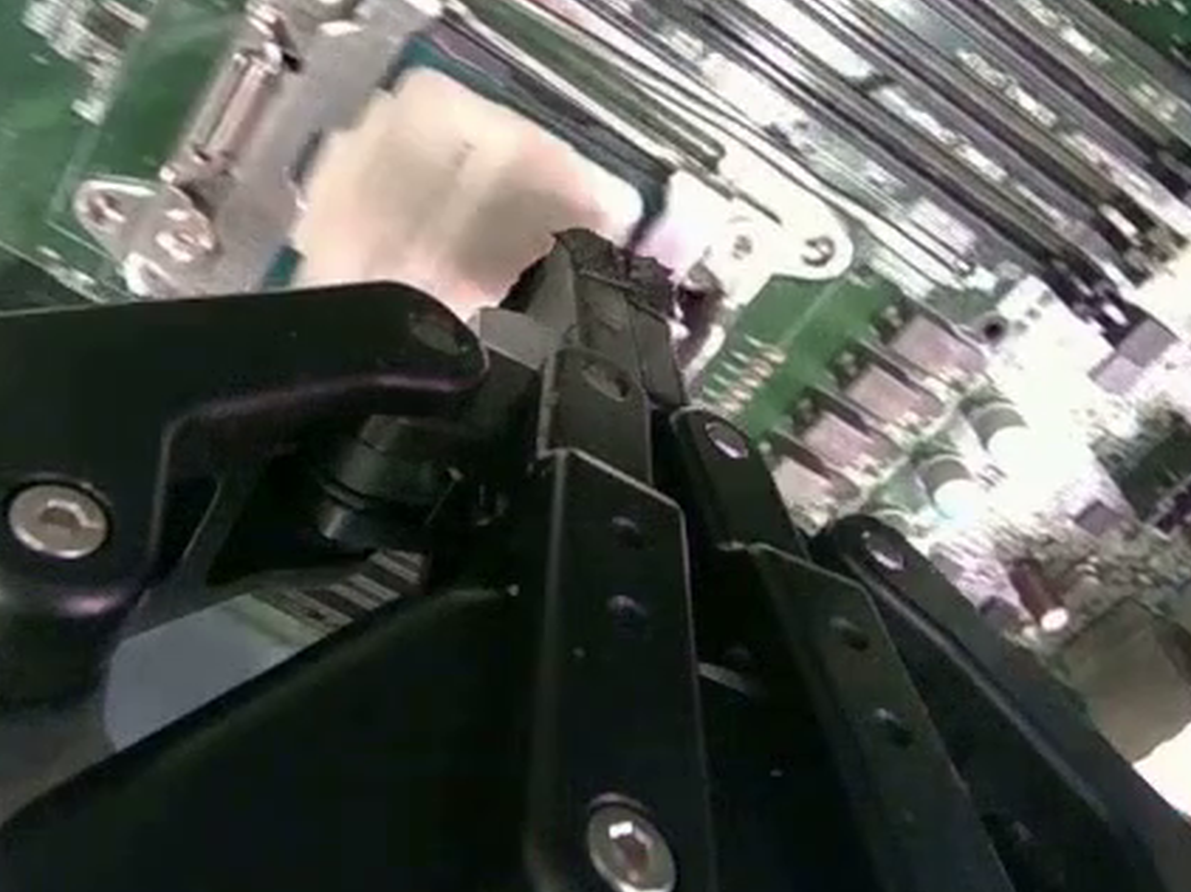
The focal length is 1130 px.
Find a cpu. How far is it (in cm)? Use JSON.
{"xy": [421, 179], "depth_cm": 16.0}
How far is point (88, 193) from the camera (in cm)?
17.1
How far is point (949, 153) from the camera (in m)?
0.161
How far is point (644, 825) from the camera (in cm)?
6.5
